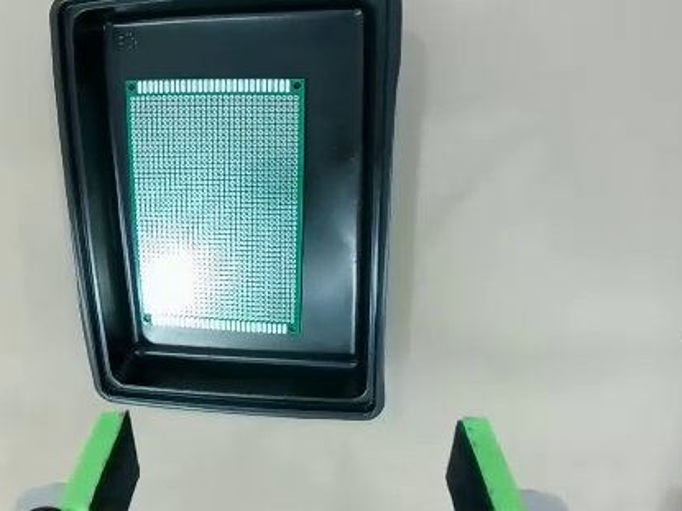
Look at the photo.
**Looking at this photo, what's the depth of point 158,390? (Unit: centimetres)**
That's 26.5 cm.

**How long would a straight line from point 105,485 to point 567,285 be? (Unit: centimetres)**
I get 23.0 cm.

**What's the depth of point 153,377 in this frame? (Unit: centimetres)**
27.1 cm, roughly.

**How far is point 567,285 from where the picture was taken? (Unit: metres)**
0.270 m.

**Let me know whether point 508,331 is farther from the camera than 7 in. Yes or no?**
Yes

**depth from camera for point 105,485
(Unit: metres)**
Roughly 0.105 m.

